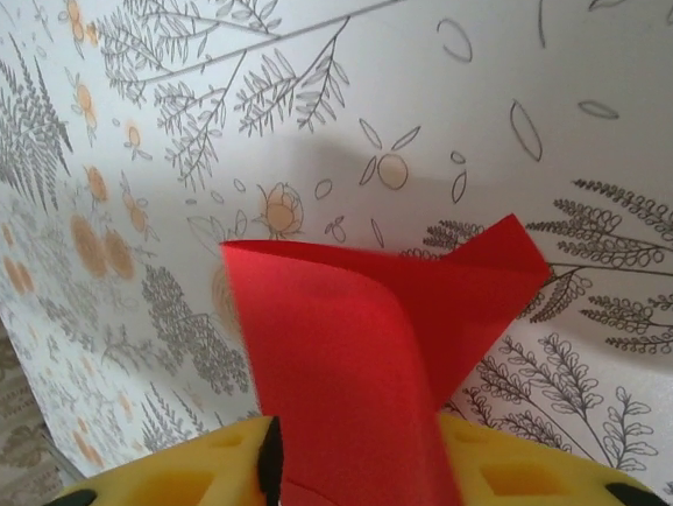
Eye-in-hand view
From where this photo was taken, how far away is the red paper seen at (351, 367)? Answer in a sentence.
The red paper seen at (351, 367) has a depth from the camera of 13.4 cm.
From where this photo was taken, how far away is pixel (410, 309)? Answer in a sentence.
Pixel (410, 309) has a depth from the camera of 11.2 cm.
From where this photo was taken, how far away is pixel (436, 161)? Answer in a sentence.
Pixel (436, 161) has a depth from the camera of 10.9 cm.
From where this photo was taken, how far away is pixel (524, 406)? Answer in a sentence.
Pixel (524, 406) has a depth from the camera of 11.5 cm.
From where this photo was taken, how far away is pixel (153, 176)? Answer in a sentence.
Pixel (153, 176) has a depth from the camera of 19.8 cm.
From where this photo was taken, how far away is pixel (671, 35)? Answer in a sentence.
Pixel (671, 35) has a depth from the camera of 7.4 cm.
